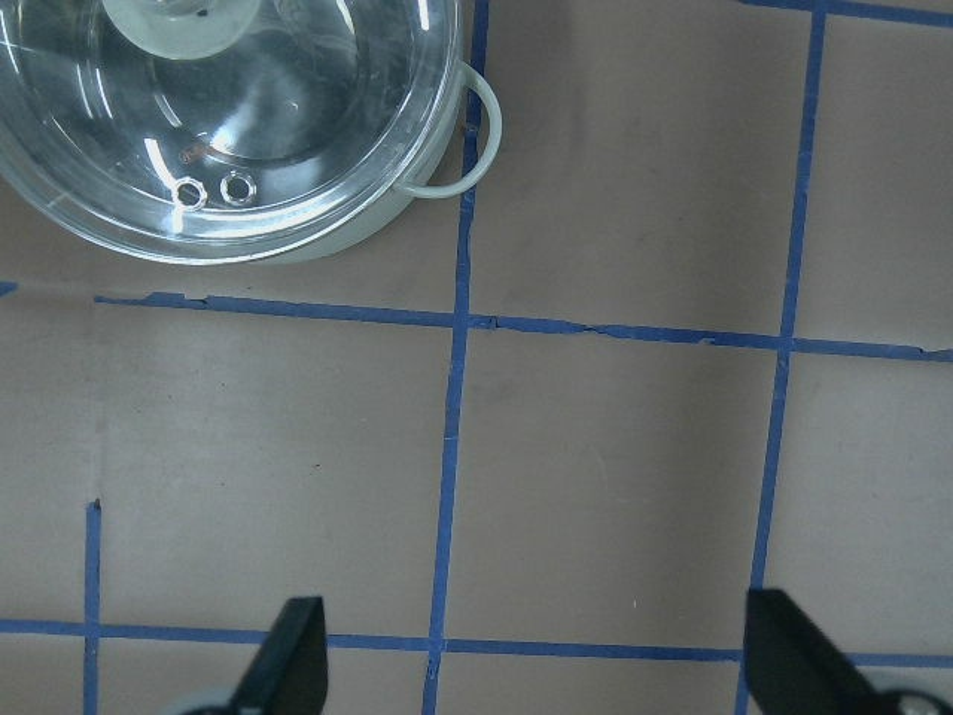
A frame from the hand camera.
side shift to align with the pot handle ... Left 15 mm
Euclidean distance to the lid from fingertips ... 380 mm
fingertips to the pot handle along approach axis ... 225 mm
